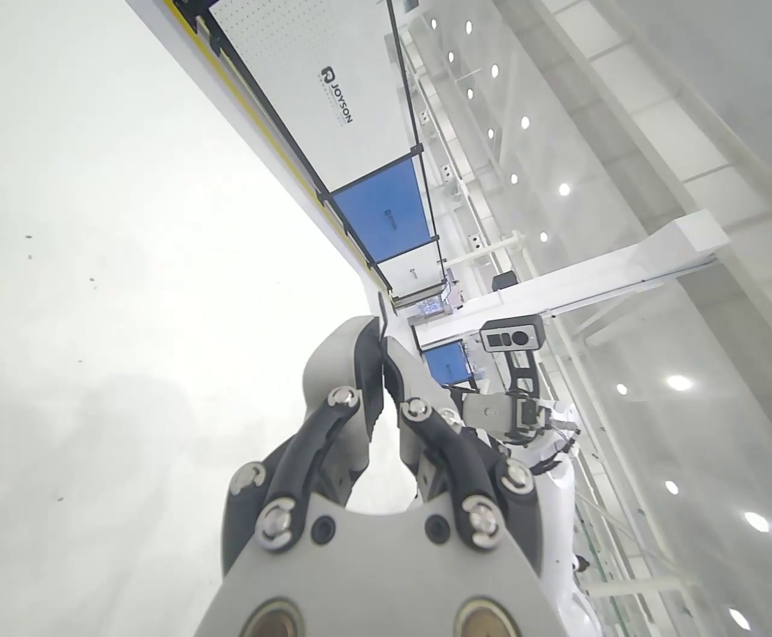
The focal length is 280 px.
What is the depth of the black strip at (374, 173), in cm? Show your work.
Actual size ≈ 81.1 cm
Opposite edges: (330, 197), (422, 147)
Size in the image = √((422 − 330)² + (197 − 147)²) = 105 px
Depth = focal length × actual size / size in the image = 280 × 81.1 / 105 = 216.3 cm
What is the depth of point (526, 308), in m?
3.11
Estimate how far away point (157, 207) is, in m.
0.22
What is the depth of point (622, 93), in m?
2.55
